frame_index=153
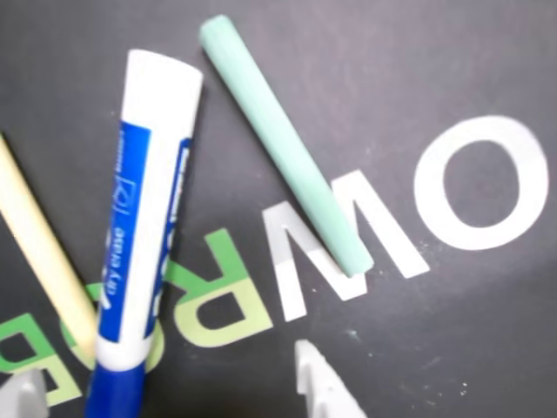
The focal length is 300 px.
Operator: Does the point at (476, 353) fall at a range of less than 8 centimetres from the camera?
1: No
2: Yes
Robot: 1
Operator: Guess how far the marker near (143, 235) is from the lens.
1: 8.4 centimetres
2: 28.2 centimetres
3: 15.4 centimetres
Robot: 1
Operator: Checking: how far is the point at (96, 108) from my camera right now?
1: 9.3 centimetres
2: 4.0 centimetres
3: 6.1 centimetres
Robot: 1
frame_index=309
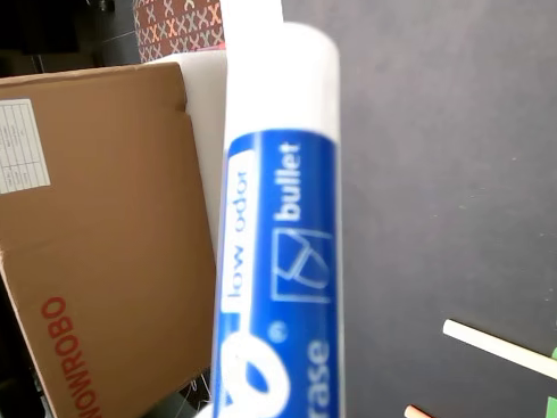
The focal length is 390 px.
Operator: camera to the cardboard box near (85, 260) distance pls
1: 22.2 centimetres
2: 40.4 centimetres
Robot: 2
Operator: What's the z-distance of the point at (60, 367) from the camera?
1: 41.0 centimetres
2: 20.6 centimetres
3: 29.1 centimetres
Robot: 1
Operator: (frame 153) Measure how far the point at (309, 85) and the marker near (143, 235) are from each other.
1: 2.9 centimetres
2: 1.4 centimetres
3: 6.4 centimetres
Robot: 3
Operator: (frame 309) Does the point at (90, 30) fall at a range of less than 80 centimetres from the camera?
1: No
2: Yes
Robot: 1
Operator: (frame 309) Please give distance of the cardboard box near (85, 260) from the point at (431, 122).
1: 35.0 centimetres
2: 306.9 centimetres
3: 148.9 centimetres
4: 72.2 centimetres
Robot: 1
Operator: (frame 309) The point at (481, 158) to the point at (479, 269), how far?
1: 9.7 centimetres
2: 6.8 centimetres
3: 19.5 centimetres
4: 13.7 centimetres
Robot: 2
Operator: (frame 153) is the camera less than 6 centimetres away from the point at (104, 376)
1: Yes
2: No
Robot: 2
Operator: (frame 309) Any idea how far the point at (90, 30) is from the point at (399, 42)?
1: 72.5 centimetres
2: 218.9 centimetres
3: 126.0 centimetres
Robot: 2
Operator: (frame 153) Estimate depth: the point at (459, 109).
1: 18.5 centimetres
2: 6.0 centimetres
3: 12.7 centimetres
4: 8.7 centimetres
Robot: 4
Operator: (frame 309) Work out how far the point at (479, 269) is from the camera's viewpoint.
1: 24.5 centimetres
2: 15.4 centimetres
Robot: 1
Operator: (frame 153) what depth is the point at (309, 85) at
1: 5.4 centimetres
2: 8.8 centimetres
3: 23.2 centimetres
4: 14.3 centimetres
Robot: 2
